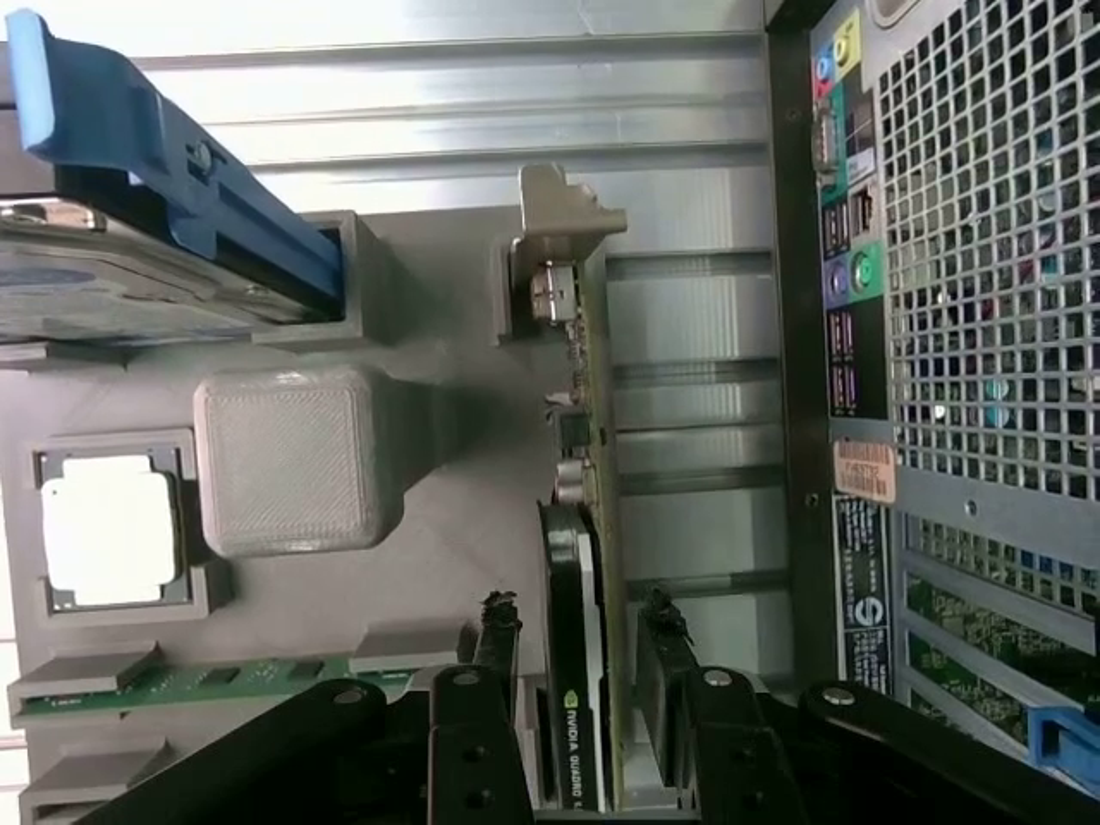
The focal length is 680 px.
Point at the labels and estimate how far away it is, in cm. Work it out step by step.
Pixel: (863, 471)
Opposite edges: (864, 442), (864, 499)
Size in the image = 499 - 442 = 57 px
Physical size ≈ 1.8 cm
Depth = focal length * physical size / size in the image = 680 * 1.8 / 57 = 21.5 cm
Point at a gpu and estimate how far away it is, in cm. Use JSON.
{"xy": [595, 421], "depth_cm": 16.6}
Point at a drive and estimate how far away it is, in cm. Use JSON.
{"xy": [103, 284], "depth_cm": 13.3}
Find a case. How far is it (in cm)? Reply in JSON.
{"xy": [963, 258], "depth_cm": 16.1}
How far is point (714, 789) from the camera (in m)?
0.076
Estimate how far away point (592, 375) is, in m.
0.167
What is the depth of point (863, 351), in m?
0.208
